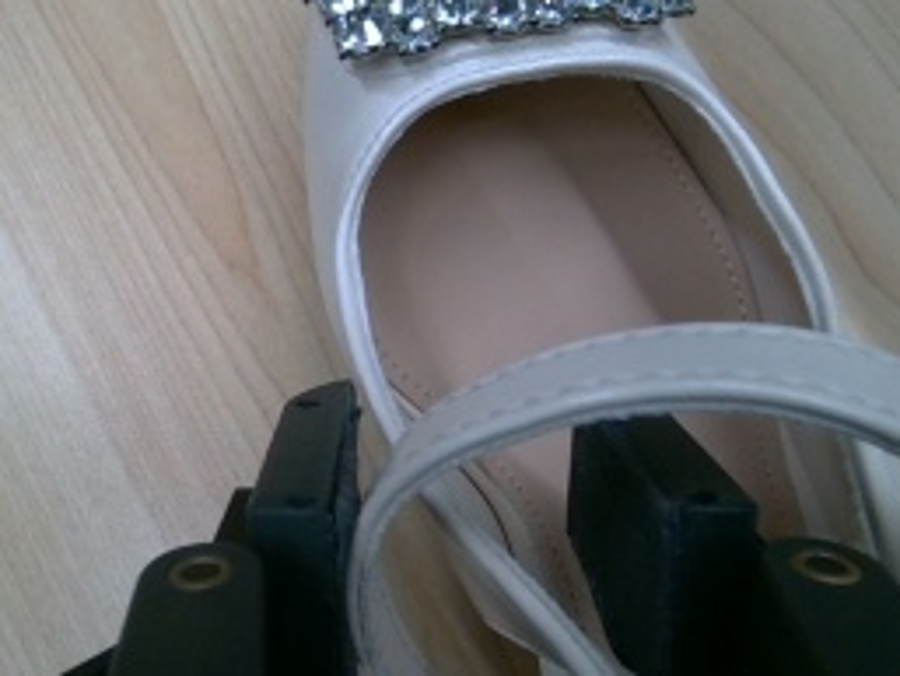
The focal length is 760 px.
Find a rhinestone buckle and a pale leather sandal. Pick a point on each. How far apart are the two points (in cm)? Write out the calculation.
Rhinestone buckle: at (492, 5), depth ≈ 10.8 cm
Pale leather sandal: at (548, 204), depth ≈ 15.2 cm
Offset across the image ≈ 2.4 cm
Depth offset = 15.2 − 10.8 = 4.4 cm
Straight-line distance = √(offset across the image² + depth offset²) = √(2.4² + 4.4²) = 5.0 cm
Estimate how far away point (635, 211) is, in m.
0.15
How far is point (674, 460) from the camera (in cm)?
7.8
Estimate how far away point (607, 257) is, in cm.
15.1
